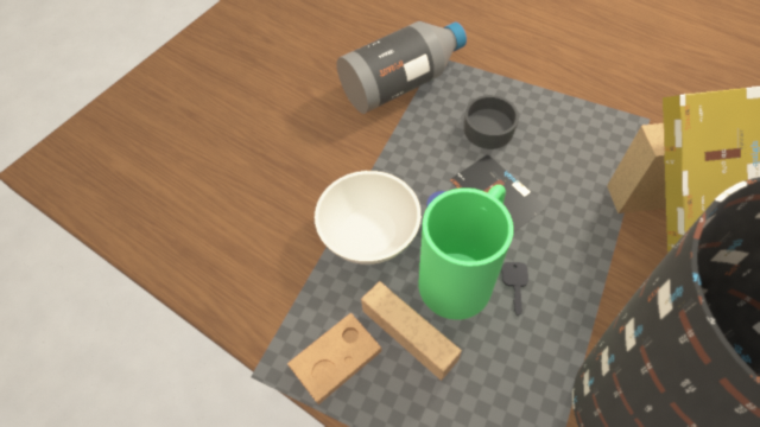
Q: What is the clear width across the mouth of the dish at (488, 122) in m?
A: 0.05
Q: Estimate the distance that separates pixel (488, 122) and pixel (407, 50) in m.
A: 0.12
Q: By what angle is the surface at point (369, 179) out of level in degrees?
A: 72
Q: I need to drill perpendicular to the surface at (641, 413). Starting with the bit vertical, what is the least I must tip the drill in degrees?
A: 88
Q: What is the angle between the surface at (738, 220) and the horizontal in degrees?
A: 89
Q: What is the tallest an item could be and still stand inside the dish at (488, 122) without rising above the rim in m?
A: 0.02
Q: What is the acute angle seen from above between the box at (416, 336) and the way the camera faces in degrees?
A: 44
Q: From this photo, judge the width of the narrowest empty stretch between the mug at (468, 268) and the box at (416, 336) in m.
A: 0.02
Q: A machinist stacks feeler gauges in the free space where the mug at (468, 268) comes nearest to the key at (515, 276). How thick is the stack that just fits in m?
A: 0.01
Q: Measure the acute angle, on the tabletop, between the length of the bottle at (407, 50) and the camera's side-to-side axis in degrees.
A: 33
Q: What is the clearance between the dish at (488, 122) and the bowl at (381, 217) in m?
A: 0.11
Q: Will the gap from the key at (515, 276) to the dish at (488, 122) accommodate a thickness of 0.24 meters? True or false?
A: false
